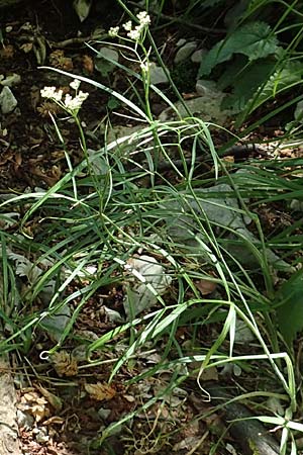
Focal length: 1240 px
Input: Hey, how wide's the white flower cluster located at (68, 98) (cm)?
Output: ~5 cm
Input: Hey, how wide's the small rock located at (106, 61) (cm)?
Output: ~3 cm
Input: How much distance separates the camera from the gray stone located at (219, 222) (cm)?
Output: ~173 cm
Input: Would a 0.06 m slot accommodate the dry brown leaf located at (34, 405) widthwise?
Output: yes
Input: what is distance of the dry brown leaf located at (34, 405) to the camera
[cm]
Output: ~152 cm
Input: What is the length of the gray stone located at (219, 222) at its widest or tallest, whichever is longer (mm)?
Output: ~197 mm
